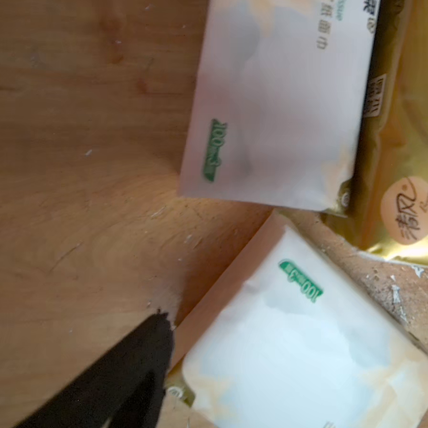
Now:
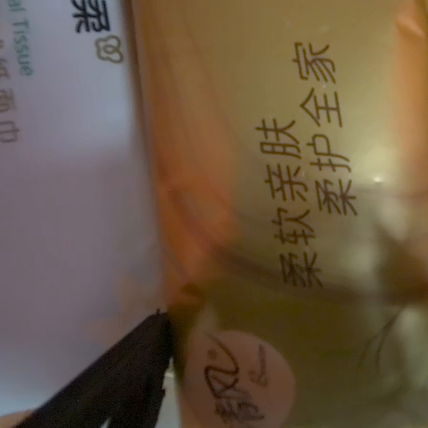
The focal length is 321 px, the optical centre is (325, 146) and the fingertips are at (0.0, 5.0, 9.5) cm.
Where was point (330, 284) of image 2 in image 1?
out of view
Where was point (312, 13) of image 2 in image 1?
out of view
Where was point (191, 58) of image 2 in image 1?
out of view
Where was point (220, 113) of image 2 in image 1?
out of view
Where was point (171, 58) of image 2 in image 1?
[426, 41]
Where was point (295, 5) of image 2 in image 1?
out of view
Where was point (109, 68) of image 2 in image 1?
[368, 33]
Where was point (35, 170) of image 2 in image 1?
[326, 68]
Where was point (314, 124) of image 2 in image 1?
out of view
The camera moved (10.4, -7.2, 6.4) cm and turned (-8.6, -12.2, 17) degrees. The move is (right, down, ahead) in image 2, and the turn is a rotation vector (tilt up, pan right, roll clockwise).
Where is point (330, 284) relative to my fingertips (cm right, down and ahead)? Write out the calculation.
Match in image 1: out of view, so can't triangulate
Depth ≈ 8.5 cm
Right of the camera ≈ 0.1 cm
Down from the camera ≈ 3.4 cm
Offset = (right, down, depth) - fingertips = (0.1, 3.4, 8.5) - (0.0, 5.0, 9.5) = (0.1, -1.6, -1.0) cm
If I closed now, would that point be between the fingertips? no
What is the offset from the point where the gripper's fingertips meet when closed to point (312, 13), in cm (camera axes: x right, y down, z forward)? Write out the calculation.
Match in image 1: out of view, so can't triangulate
Depth ≈ 8.0 cm
Right of the camera ≈ -0.3 cm
Down from the camera ≈ -3.1 cm
Offset = (right, down, depth) - fingertips = (-0.3, -3.1, 8.0) - (0.0, 5.0, 9.5) = (-0.3, -8.1, -1.5) cm
If I closed now, would that point be between the fingertips? no
